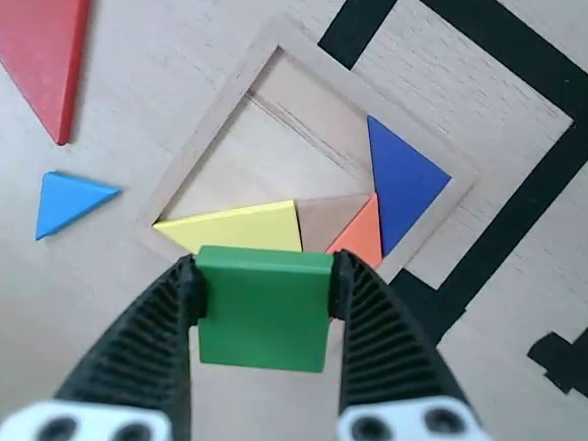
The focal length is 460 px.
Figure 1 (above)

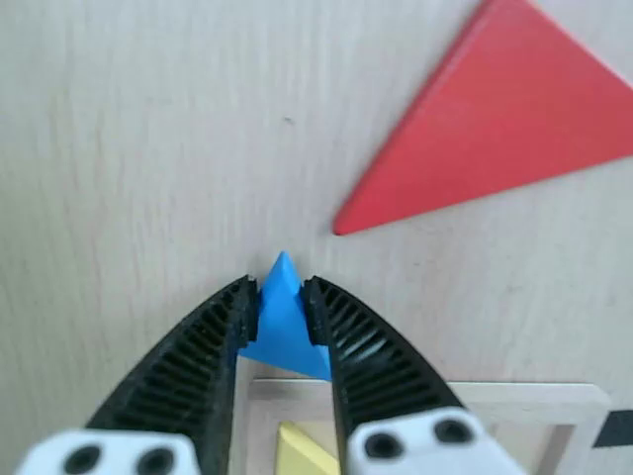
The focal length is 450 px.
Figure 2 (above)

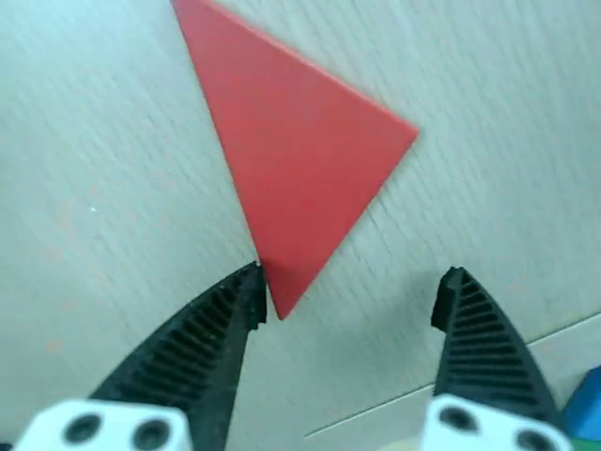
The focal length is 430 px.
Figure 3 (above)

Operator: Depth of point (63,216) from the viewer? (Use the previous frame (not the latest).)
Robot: 12 cm
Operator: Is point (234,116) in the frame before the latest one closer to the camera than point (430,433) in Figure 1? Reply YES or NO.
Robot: NO
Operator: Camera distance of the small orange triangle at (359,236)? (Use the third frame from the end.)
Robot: 22 cm
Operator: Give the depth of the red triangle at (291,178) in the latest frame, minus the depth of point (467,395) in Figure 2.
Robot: -3 cm
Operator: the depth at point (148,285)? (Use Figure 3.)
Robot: 14 cm
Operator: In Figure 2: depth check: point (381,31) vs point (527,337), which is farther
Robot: point (527,337)
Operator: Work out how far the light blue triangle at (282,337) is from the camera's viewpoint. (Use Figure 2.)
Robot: 12 cm
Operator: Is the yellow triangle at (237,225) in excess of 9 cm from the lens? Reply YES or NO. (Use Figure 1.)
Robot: YES
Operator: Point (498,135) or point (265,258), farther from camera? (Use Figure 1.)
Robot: point (498,135)
